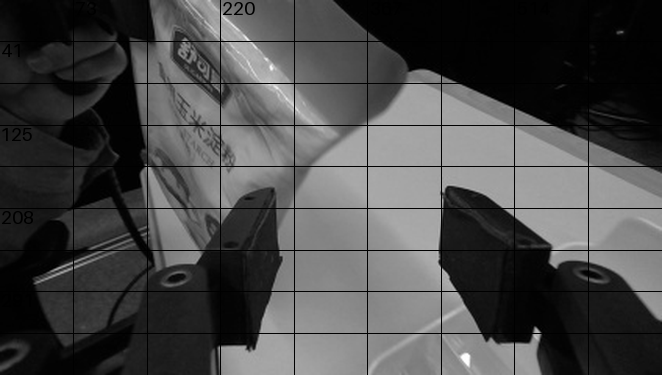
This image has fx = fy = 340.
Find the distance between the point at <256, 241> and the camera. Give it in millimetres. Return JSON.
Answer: {"result_mm": 77}
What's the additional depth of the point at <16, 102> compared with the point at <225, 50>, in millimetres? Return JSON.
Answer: {"result_mm": 121}
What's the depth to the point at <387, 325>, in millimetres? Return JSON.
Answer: {"result_mm": 294}
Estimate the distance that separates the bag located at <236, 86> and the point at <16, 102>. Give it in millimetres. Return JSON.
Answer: {"result_mm": 230}
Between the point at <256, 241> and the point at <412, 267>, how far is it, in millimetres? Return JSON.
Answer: {"result_mm": 286}
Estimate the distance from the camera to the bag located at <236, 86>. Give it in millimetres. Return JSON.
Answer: {"result_mm": 137}
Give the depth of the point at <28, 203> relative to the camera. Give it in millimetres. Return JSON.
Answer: {"result_mm": 308}
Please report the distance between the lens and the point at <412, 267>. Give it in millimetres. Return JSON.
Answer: {"result_mm": 337}
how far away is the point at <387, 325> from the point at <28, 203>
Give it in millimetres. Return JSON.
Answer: {"result_mm": 343}
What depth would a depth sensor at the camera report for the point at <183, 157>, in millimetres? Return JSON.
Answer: {"result_mm": 188}
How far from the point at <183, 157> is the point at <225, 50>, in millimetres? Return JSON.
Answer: {"result_mm": 78}
